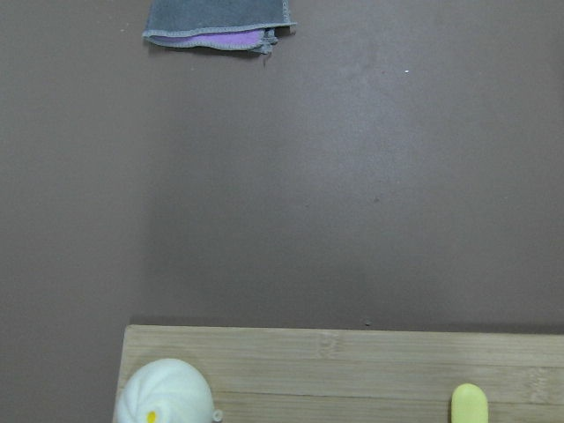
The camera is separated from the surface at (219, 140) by 348 mm.
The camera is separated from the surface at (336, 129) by 344 mm.
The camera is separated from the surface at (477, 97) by 345 mm.
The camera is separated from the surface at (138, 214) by 332 mm.
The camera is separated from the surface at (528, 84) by 346 mm.
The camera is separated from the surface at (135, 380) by 251 mm.
